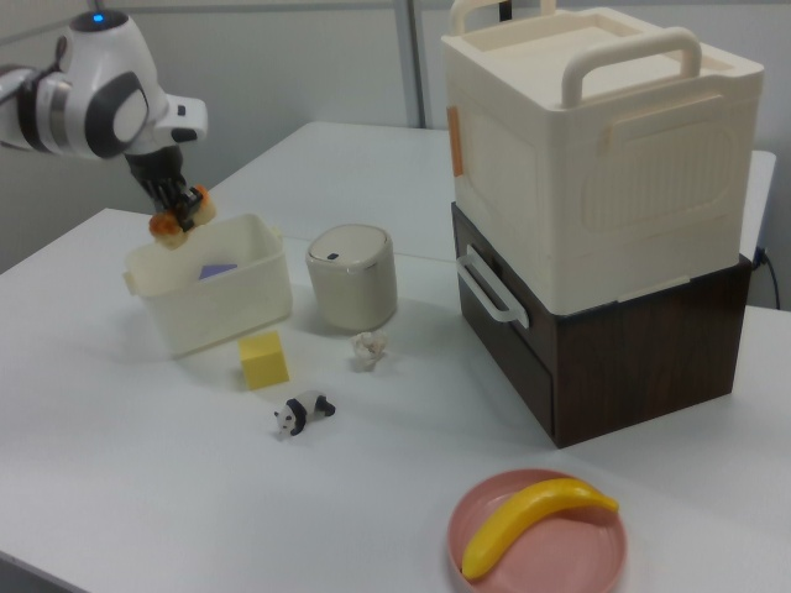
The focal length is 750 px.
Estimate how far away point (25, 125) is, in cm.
88.1
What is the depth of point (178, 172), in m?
1.073
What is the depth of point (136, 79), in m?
0.917
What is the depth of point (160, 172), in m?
1.051
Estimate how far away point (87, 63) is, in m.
0.876
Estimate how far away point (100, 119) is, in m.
0.869
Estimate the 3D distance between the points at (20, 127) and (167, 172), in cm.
21.2
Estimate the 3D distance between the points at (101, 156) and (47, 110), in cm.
7.6
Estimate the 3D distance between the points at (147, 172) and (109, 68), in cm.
18.7
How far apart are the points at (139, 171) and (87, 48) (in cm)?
20.5
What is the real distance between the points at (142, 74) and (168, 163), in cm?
14.6
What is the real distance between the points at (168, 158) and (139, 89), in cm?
14.5
